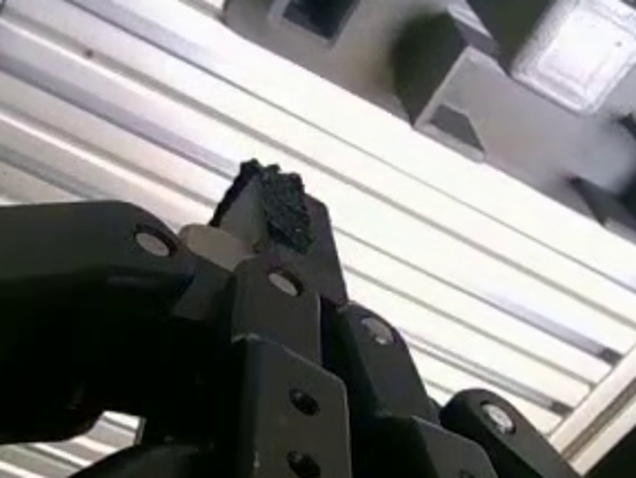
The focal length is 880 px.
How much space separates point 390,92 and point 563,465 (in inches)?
10.80

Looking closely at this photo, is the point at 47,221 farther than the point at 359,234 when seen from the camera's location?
No

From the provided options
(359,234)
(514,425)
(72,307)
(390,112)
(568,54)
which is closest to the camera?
(72,307)

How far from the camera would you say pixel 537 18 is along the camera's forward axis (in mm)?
219

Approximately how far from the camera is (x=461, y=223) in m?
0.412

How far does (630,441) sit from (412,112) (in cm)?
141.3

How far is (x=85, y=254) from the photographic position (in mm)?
97

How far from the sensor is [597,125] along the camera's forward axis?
0.383 metres

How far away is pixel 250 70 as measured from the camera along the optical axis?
0.367m

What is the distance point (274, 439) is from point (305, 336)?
0.026m

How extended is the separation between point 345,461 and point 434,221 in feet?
1.082

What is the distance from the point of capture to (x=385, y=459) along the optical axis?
9.9cm

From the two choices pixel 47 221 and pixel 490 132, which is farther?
pixel 490 132

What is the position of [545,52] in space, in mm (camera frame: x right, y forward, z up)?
(55, 220, 45)

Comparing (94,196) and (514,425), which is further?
(94,196)

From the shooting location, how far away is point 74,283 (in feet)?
0.307

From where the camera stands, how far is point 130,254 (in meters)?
0.104

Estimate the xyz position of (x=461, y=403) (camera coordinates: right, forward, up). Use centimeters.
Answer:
(1.8, 11.4, -2.1)

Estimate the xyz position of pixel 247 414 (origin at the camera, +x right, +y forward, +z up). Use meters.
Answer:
(-0.007, 0.084, -0.017)

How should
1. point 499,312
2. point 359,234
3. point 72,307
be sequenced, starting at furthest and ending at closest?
point 499,312, point 359,234, point 72,307

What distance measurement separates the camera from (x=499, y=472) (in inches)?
4.29

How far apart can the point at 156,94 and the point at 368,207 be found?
0.354 feet

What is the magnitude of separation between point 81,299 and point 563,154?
326 mm
